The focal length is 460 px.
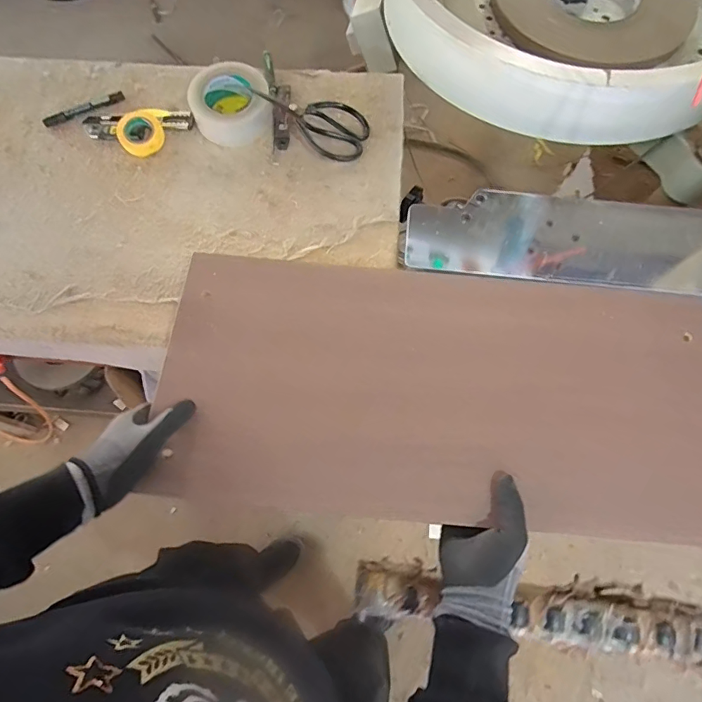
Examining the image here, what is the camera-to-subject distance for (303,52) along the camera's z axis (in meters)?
2.112

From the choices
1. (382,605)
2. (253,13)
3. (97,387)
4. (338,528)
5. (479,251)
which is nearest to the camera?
(382,605)

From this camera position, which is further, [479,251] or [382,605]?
[479,251]

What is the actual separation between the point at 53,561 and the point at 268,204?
1209 millimetres

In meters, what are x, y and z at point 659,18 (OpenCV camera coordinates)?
(0.511, -0.551, 0.760)

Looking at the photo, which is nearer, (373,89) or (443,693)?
(443,693)

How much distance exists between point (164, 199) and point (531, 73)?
0.558 m

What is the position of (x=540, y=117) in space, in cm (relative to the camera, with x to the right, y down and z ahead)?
(29.1, -35.8, 70.3)

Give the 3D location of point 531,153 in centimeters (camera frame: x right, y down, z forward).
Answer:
(71.9, -78.7, 182.1)

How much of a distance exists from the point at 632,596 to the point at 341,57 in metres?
2.343

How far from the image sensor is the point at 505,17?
76.4 centimetres

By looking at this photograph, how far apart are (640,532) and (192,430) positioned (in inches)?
21.85

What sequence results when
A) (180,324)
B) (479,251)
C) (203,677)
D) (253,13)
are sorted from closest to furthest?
(203,677)
(180,324)
(479,251)
(253,13)

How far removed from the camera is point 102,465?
457mm

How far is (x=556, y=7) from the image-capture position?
0.786m

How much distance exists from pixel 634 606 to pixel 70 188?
0.931 meters

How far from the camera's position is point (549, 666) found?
1301mm

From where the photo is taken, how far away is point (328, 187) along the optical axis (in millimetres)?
679

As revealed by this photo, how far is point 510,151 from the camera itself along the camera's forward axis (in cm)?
184.7

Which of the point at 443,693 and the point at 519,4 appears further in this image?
the point at 519,4

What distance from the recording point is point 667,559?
1.377m

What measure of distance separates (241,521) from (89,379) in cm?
60.5

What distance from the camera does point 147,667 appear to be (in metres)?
0.269
